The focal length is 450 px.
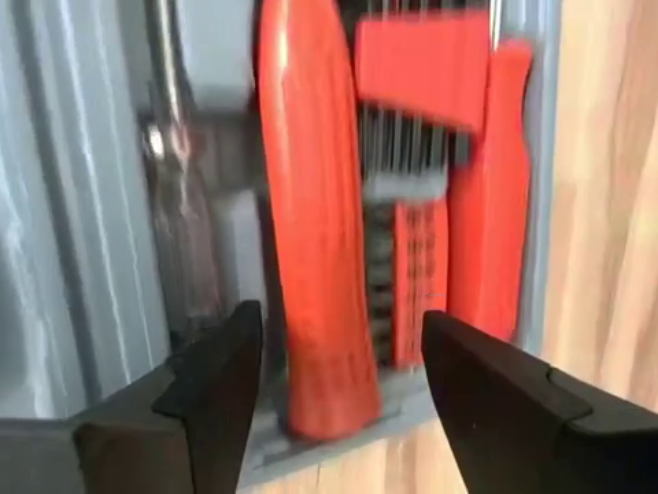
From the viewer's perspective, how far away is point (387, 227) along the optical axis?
0.120m

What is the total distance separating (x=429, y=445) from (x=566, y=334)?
3.13 inches

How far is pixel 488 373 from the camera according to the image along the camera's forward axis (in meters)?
0.076

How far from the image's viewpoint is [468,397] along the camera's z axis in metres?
0.083

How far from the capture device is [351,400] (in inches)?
4.35

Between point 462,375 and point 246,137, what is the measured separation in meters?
0.069

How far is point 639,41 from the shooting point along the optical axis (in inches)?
7.04

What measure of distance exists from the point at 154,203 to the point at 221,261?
2.0 cm

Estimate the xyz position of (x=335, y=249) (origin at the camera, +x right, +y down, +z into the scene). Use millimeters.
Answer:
(1, 0, 104)

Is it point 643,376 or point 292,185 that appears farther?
point 643,376

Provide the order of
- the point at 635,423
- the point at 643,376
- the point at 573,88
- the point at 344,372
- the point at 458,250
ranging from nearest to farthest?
the point at 635,423
the point at 344,372
the point at 458,250
the point at 573,88
the point at 643,376

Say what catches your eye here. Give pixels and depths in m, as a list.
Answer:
- red grip (307, 247): 0.102 m

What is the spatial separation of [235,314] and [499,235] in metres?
0.079

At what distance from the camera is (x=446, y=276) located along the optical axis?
0.131 m

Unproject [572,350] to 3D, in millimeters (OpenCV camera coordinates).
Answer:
(106, 45, 201)

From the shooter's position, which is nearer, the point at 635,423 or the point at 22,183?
the point at 635,423

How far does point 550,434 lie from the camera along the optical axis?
2.41 inches

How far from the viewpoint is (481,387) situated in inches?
3.09
